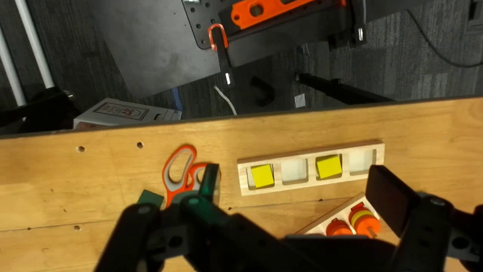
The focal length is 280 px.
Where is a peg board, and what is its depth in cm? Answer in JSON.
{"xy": [374, 146], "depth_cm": 39.4}
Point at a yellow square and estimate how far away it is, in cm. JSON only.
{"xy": [262, 175], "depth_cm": 39.9}
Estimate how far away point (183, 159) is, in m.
0.398
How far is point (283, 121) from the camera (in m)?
0.387
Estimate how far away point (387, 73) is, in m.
1.281
